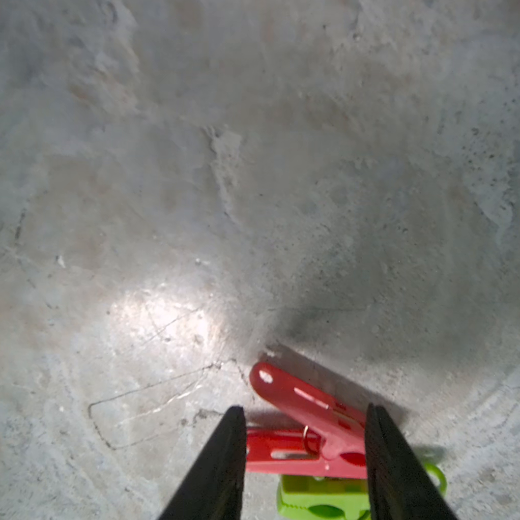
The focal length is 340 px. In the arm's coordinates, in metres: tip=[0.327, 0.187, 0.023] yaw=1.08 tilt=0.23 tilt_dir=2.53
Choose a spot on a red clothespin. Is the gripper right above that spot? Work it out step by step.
Red clothespin: pixel (302, 453)
Where the gripper would land: (295, 398)
Error right in the picture ≈ 0.003 m
Error up in the picture ≈ -0.020 m
Picture right, in the arm's axes = (cos(yaw), sin(yaw)) = (cos(1.08), sin(1.08)) = (0.471, 0.882)
Picture up, in the arm's axes = (-sin(yaw), cos(yaw)) = (-0.882, 0.471)
Move = error right * picture right + error up * picture up = 0.003 * (0.471, 0.882) + (-0.020) * (-0.882, 0.471) = (0.019, -0.007) m
Goal = tip + move = (0.327, 0.187) + (0.019, -0.007) = (0.346, 0.180) m
Length of the move = sqrt(0.019^2 + (-0.007)^2) = 0.02025 m
Lined up (within 0.02 m)? 0.02025 >= 0.02, so no
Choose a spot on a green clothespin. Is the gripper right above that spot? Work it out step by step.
Green clothespin: pixel (319, 506)
Where the gripper would land: (295, 398)
Error right in the picture ≈ 0.009 m
Error up in the picture ≈ -0.040 m
Picture right, in the arm's axes = (cos(yaw), sin(yaw)) = (cos(1.08), sin(1.08)) = (0.471, 0.882)
Picture up, in the arm's axes = (-sin(yaw), cos(yaw)) = (-0.882, 0.471)
Move = error right * picture right + error up * picture up = 0.009 * (0.471, 0.882) + (-0.040) * (-0.882, 0.471) = (0.040, -0.011) m
Goal = tip + move = (0.327, 0.187) + (0.040, -0.011) = (0.367, 0.176) m
Length of the move = sqrt(0.040^2 + (-0.011)^2) = 0.041 m
Lined up (within 0.02 m)? 0.041 >= 0.02, so no
